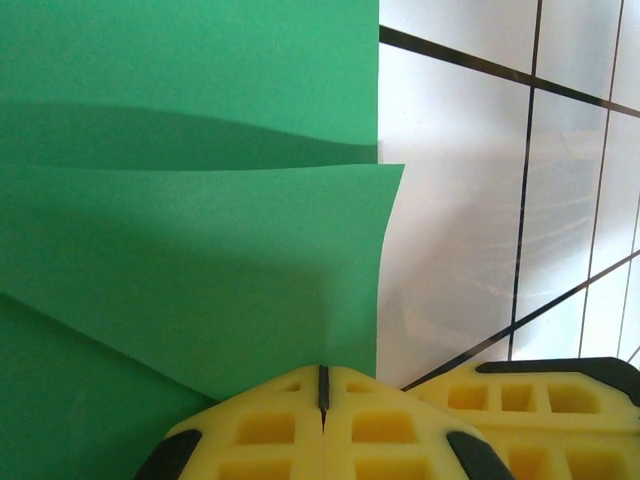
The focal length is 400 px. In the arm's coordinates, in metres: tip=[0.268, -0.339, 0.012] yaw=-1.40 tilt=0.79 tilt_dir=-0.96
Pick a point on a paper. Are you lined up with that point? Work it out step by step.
Paper: at (190, 199)
Going straight down, the gripper lands at: (316, 382)
Gap right in the image ≈ -0.031 m
Gap up in the image ≈ 0.045 m
Image right, in the arm's axes = (cos(yaw), sin(yaw)) = (cos(-1.40), sin(-1.40)) = (0.170, -0.985)
Image up, in the arm's axes = (-sin(yaw), cos(yaw)) = (0.985, 0.170)
Move = gap right · image right + gap up · image up = -0.031 · (0.170, -0.985) + 0.045 · (0.985, 0.170) = (0.039, 0.038) m
Goal = tip + move = (0.268, -0.339) + (0.039, 0.038) = (0.307, -0.301) m
Length of the move = √(0.039² + 0.038²) = 0.054 m
Lined up (within 0.02 m)? 0.054 ≥ 0.02, so no
